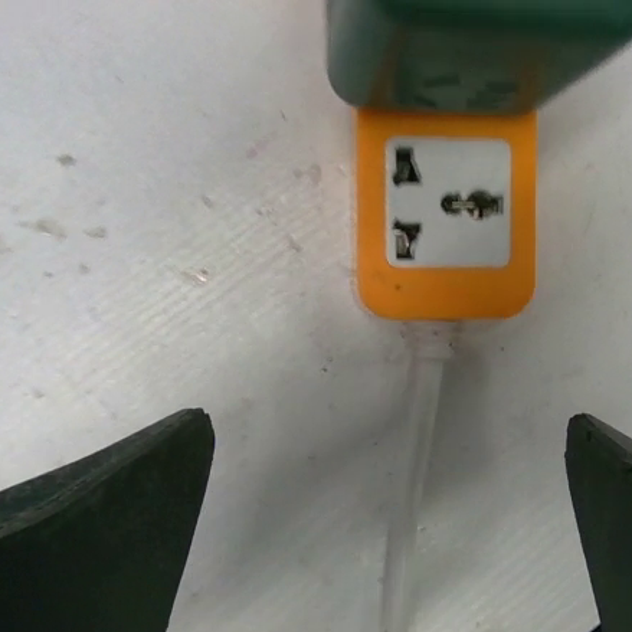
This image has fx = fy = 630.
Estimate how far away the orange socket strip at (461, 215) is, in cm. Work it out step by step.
True span ~ 4.8 cm
Opposite edges: (357, 215), (534, 215)
Apparent span = 534 - 357 = 177 px
Distance from the camera = focal length * true span / apparent span = 630 * 4.8 / 177 = 17.1 cm
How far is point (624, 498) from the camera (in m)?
0.108
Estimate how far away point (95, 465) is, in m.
0.105
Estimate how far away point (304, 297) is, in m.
0.193
